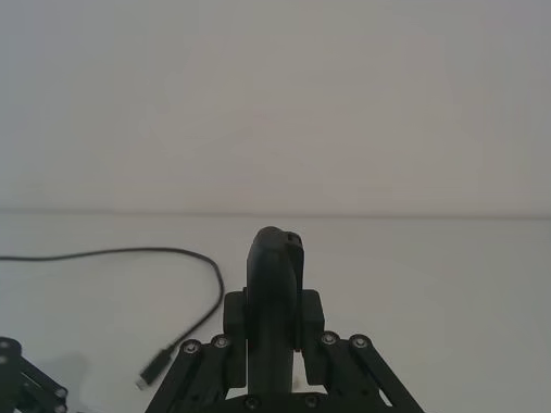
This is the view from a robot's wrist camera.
The distance from the camera to the point at x=5, y=265 comes out to 20 in.
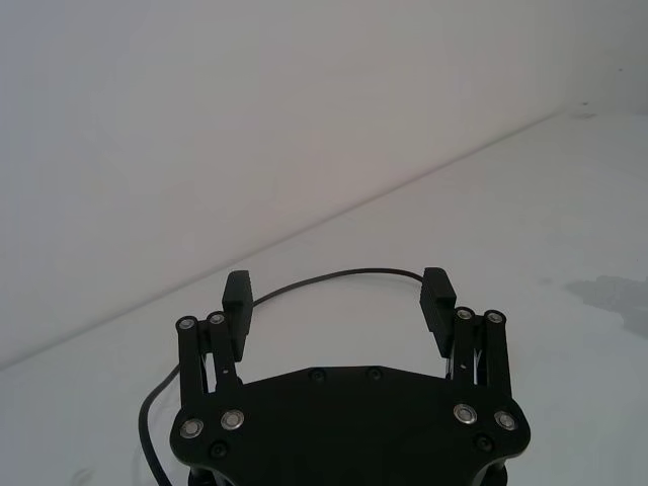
The distance from the camera to the point at x=621, y=213 comes out to 16 in.
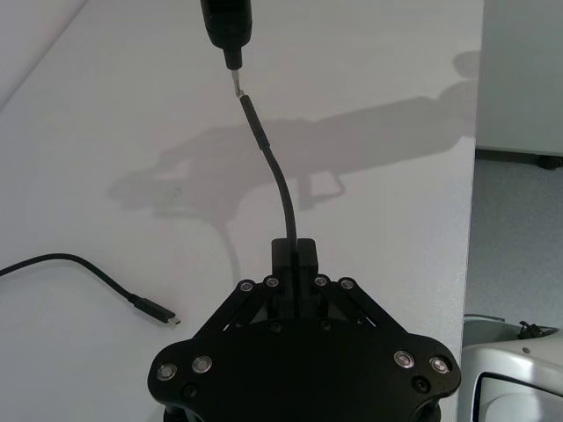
The distance from the camera to the point at x=555, y=198 comes out to 51 in.
